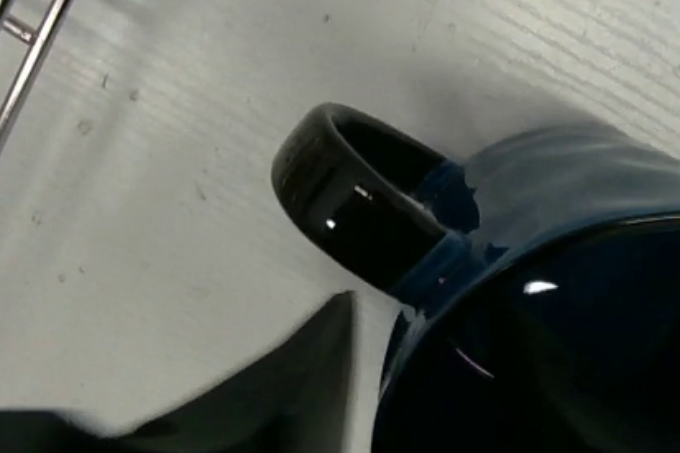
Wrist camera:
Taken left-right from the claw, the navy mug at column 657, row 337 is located 6.8 centimeters right.
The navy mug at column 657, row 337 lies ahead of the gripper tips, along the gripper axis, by 0.5 centimeters.
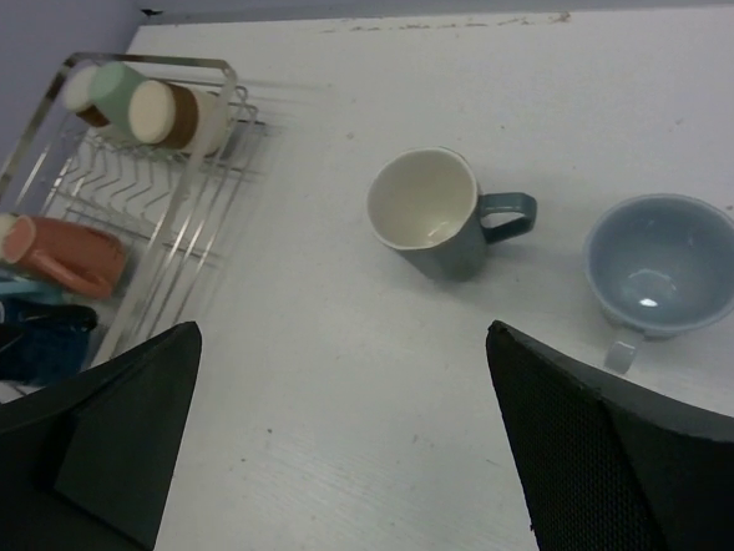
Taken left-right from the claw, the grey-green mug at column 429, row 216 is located 6.5 centimeters right.
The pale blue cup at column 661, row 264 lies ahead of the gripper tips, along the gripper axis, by 13.0 centimeters.
